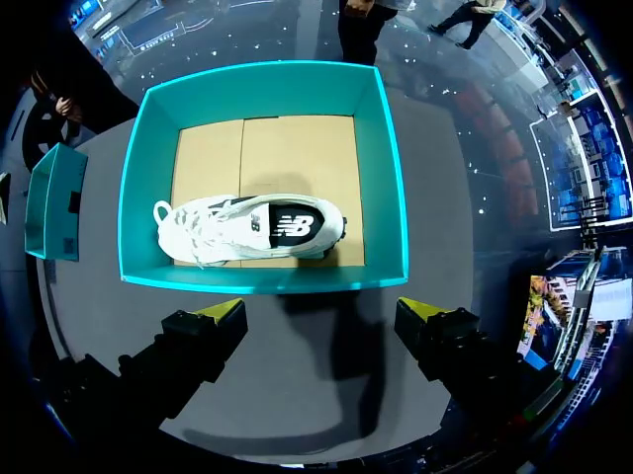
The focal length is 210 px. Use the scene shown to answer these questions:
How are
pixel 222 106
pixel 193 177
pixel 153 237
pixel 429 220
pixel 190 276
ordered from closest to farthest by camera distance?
1. pixel 190 276
2. pixel 153 237
3. pixel 222 106
4. pixel 193 177
5. pixel 429 220

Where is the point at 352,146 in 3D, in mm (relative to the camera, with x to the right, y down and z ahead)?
(58, -149, 365)

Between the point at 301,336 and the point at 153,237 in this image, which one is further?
the point at 301,336

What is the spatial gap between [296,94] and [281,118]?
70mm

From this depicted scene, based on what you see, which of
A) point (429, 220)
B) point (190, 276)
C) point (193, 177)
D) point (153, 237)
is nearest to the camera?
point (190, 276)

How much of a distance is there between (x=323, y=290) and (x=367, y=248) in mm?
154

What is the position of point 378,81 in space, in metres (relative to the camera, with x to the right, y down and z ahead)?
(0.081, -0.208, 0.238)

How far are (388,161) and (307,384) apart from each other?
0.414 meters

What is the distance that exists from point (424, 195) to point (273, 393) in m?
0.508

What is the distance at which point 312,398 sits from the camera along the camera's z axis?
0.323 metres

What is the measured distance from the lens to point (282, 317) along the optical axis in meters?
0.333

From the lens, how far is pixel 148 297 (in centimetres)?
30.2

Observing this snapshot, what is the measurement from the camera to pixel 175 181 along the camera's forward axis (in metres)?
0.323

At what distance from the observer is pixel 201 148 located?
1.092ft

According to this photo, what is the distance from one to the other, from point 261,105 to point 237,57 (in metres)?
0.236

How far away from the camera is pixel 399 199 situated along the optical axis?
22.5cm

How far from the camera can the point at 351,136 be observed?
1.201 feet

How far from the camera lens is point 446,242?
15.11 inches

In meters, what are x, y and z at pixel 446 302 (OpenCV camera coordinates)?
(0.270, 0.162, 0.372)

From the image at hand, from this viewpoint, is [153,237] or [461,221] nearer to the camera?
[153,237]

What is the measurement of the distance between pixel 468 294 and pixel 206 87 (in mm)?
660

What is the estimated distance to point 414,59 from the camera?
16.75 inches

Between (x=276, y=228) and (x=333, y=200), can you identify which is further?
(x=333, y=200)
